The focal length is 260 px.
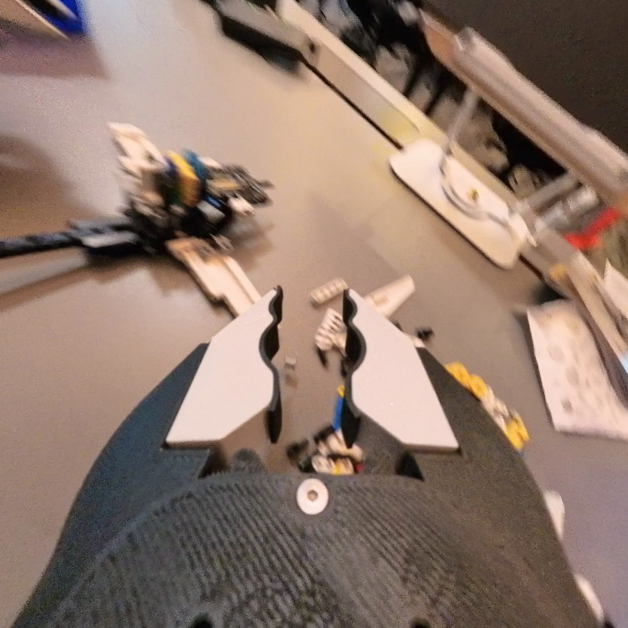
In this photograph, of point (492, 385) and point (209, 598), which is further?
point (492, 385)

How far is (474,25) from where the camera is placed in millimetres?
257

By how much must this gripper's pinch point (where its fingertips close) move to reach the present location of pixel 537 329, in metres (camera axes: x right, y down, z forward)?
(0.254, 0.032, 0.147)

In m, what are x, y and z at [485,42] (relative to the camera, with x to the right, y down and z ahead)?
(0.168, -0.266, 0.258)

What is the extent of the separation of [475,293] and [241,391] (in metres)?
0.329

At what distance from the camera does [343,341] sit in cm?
21.9

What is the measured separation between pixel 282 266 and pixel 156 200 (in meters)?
0.106

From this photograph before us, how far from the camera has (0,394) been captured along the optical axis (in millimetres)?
141

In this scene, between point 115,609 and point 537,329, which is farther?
point 537,329

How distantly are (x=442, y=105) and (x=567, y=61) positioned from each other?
3.299 metres

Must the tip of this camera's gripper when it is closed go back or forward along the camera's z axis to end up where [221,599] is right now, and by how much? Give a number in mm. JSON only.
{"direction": "back", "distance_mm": 114}

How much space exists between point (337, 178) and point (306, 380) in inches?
10.17

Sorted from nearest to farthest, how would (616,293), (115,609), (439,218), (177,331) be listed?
(115,609) < (177,331) < (439,218) < (616,293)

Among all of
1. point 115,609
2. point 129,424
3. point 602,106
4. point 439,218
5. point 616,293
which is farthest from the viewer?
point 616,293

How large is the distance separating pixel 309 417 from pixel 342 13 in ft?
13.266

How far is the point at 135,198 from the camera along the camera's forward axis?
0.168 m

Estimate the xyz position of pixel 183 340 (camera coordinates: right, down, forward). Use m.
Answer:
(-0.092, 0.019, 0.184)

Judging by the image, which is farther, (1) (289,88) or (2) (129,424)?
(1) (289,88)

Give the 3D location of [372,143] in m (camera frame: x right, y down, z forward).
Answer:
(0.088, -0.258, 0.399)

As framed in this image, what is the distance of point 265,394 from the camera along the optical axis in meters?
0.075

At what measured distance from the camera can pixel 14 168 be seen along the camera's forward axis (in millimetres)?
198

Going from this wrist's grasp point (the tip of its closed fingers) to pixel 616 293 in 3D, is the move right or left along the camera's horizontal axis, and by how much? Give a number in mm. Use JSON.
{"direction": "right", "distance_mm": 509}

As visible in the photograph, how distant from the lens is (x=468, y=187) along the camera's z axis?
0.412 meters

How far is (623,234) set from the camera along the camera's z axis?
2781 mm

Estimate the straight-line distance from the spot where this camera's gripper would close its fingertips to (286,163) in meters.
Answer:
0.228

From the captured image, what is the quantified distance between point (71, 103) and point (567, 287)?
57.1cm

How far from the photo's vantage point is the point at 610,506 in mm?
243
